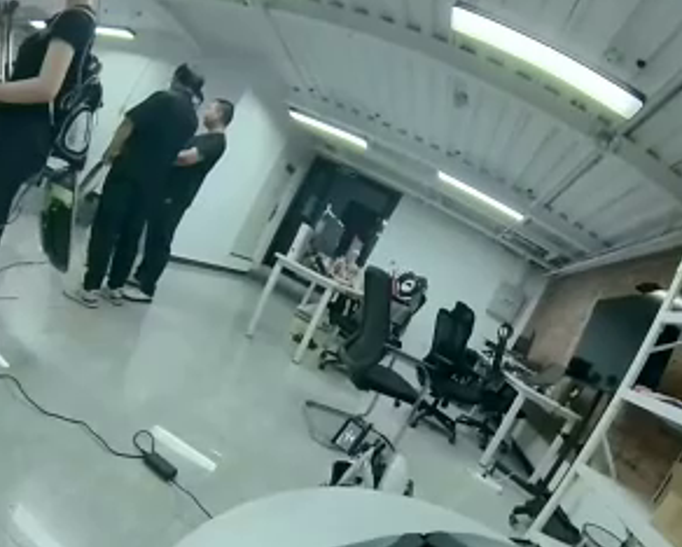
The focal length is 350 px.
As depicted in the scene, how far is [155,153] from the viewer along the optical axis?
214.2 cm

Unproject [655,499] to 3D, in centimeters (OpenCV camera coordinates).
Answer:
(158.4, 109.0, 110.0)

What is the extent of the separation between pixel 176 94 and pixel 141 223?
82.7 centimetres

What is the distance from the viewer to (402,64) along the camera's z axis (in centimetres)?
311.6

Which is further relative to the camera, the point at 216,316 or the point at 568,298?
the point at 568,298

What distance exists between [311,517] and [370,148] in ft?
16.144

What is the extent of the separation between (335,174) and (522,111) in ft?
9.312

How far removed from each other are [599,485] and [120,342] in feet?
7.923

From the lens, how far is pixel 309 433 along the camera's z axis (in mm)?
1697

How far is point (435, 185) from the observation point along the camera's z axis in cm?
448.2

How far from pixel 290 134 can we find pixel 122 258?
3.643m

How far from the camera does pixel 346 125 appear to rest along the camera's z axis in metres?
4.627

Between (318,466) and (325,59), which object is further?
(325,59)

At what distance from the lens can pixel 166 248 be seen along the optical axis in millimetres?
2651

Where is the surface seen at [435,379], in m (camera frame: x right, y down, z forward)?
(0.729, 0.821, 2.581)

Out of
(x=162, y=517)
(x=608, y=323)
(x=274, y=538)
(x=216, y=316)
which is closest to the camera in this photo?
(x=274, y=538)

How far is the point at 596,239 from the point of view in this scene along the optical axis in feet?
11.967

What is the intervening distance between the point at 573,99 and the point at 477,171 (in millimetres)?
1953

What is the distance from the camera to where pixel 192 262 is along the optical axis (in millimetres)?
4626

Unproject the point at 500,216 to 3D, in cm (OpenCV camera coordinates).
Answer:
(197.0, -78.3, 419.8)

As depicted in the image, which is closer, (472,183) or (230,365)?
(230,365)

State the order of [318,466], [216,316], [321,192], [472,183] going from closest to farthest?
[318,466] < [216,316] < [472,183] < [321,192]

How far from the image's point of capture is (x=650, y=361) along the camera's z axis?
4.209 ft
